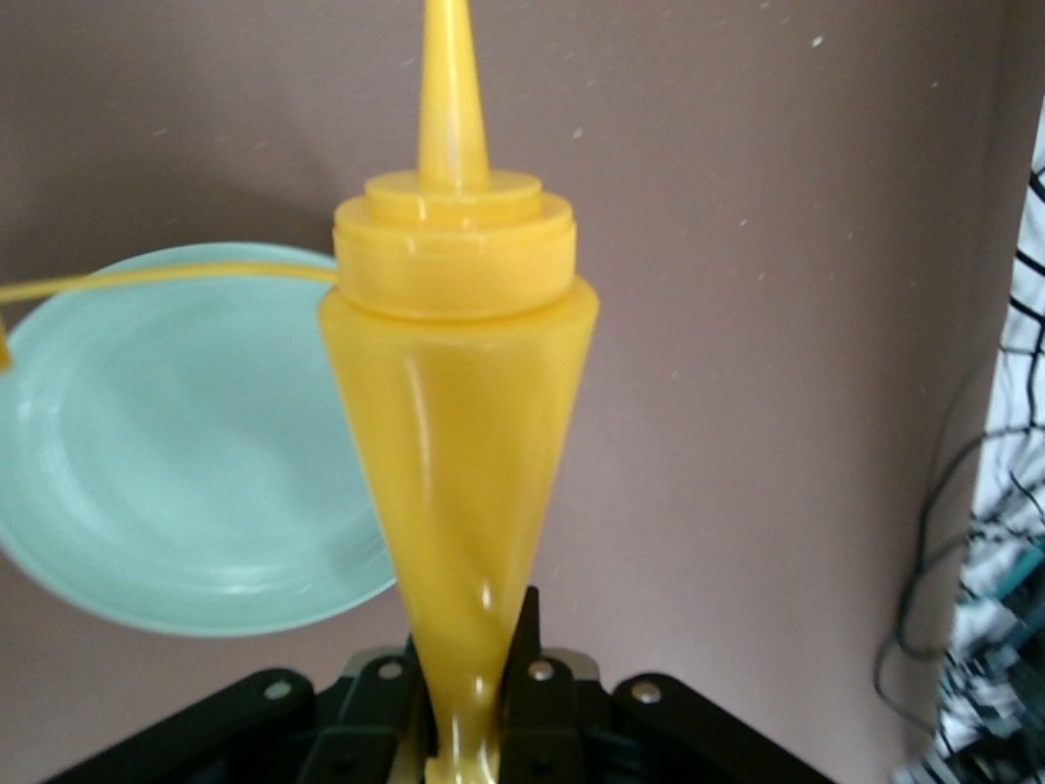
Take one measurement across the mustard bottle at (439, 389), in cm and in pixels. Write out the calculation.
Real span ≈ 4.6 cm
Edges: (336, 373), (571, 411)
Apparent span = √((571 - 336)² + (411 - 373)²) = 238 px
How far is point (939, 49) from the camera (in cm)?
32.4
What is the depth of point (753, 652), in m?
0.554
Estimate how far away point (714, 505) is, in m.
0.437
